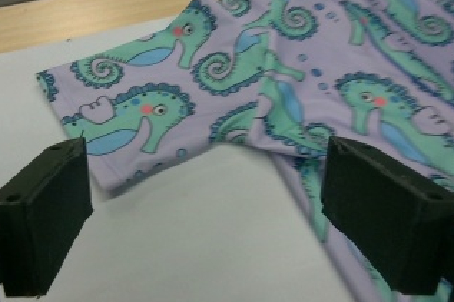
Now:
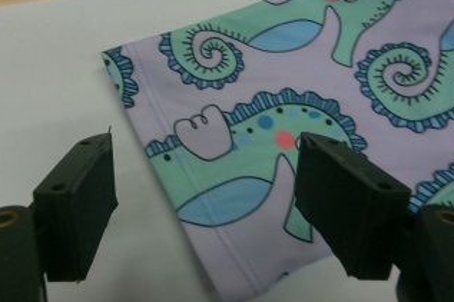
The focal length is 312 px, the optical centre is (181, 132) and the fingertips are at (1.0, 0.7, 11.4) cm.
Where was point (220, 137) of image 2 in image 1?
[107, 111]
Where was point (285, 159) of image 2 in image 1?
[146, 118]
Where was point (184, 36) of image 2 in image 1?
[86, 61]
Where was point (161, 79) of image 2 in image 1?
[71, 85]
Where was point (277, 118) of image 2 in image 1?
[142, 98]
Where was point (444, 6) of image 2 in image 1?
[234, 30]
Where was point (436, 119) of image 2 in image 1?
[233, 87]
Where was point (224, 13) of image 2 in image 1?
[112, 48]
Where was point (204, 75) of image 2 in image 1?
[99, 81]
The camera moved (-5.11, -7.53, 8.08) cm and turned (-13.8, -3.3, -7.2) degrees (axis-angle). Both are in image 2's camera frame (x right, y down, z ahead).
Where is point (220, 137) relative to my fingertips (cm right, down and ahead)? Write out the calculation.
In image 1: (107, 111)
Lens distortion: small
Without the rotation = (107, 111) rotated by (13.8, 3.3, 7.2) degrees = (131, 25)
Disparity in y = 25 - 137 = -112 px
Pixels from centre = 25 - 132 = -107 px
Depth = (focal length · move down - pixels from centre · move ahead) / disparity = (312 · (-7.53) - (-107) · 8.08) / (-112) = (-2349.36 - (-864.56)) / (-112) = -1484.8 / (-112) = 13.3 cm
Right of the camera = (x - centre x) · depth / focal length = (220 - 181) · 13.3 / 312 = 1.7 cm
Down from the camera = (y - centre y) · depth / focal length = (137 - 132) · 13.3 / 312 = 0.2 cm
Offset = (right, down, depth) - fingertips = (1.7, 0.2, 13.3) - (1.0, 0.7, 11.4) = (0.7, -0.5, 1.9) cm
Between the fingers? no
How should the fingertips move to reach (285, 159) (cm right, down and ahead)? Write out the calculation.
In image 1: (146, 118)
Lens distortion: small
Without the rotation = (146, 118) rotated by (13.8, 3.3, 7.2) degrees = (170, 37)
Disparity in y = 37 - 159 = -122 px
Pixels from centre = 37 - 132 = -95 px
Depth = (focal length · move down - pixels from centre · move ahead) / disparity = (312 · (-7.53) - (-95) · 8.08) / (-122) = (-2349.36 - (-767.6)) / (-122) = -1581.76 / (-122) = 13.0 cm
Right of the camera = (x - centre x) · depth / focal length = (285 - 181) · 13.0 / 312 = 4.3 cm
Down from the camera = (y - centre y) · depth / focal length = (159 - 132) · 13.0 / 312 = 1.1 cm
Offset = (right, down, depth) - fingertips = (4.3, 1.1, 13.0) - (1.0, 0.7, 11.4) = (3.3, 0.4, 1.6) cm
Between the fingers? maybe
